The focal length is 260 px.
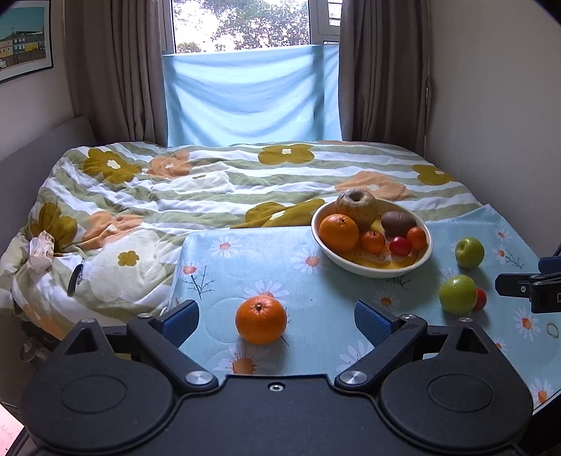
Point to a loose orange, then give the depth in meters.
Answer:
[260, 319], 0.267 meters

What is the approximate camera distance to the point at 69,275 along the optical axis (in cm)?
62.6

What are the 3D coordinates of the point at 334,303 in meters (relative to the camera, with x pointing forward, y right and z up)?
(0.325, 0.075, -0.078)

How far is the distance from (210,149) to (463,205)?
117.9 cm

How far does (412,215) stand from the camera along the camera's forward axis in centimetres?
41.3

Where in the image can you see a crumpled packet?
(41, 253)

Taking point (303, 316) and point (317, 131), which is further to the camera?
point (317, 131)

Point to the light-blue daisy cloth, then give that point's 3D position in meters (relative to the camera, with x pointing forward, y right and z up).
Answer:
(245,260), at (0.400, -0.046, -0.025)

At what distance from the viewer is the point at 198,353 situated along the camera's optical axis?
275 mm

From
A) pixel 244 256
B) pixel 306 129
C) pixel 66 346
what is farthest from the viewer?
pixel 306 129

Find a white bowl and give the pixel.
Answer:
(357, 268)

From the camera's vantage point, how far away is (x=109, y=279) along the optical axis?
0.608 metres

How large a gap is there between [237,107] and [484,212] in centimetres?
146.0

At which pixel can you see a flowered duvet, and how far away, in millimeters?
(210, 182), 1018 millimeters

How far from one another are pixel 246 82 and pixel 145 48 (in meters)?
0.670

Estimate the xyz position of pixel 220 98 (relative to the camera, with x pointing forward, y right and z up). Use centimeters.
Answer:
(142.2, -34.5, 90.4)

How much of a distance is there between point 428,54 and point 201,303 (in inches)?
66.24

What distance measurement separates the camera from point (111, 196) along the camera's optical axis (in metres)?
0.934

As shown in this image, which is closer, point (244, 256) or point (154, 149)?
point (244, 256)

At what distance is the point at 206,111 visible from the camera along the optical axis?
1.469 m

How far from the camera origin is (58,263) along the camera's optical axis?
665 millimetres

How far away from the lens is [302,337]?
0.290 metres
